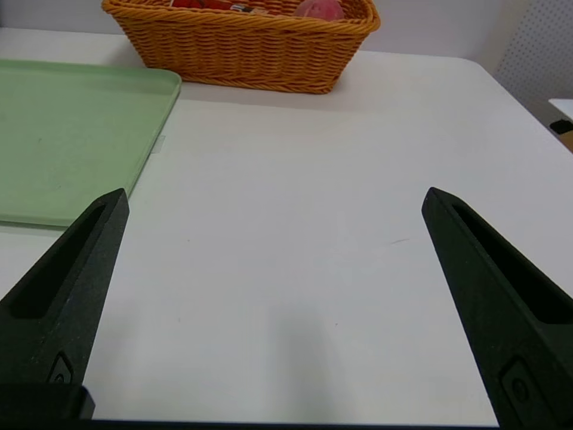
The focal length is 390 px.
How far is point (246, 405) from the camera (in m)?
0.180
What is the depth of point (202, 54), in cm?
43.4
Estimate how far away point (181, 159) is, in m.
0.340
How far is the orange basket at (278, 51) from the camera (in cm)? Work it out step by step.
Physical size ~ 24.8 cm
Edges: (134, 46), (359, 46)
Apparent size = 359 - 134 = 225 px
Distance from the camera = focal length * physical size / apparent size = 390 * 24.8 / 225 = 43.0 cm
